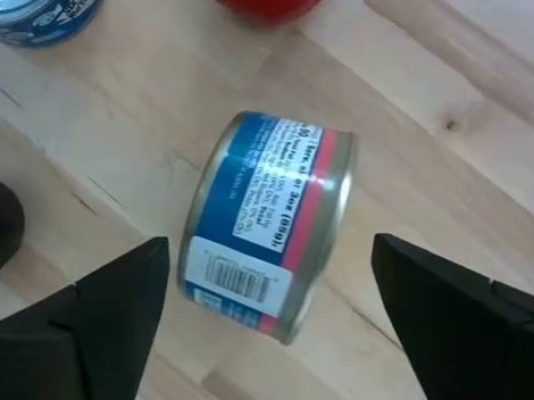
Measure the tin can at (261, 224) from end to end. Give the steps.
True span ≈ 7.0 cm
Edge pixels: (227, 316), (301, 121)
Apparent span = √((301 − 227)² + (316 − 121)²) = 209 px
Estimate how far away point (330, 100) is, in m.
0.19
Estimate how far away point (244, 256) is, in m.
0.11
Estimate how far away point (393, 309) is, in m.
0.10
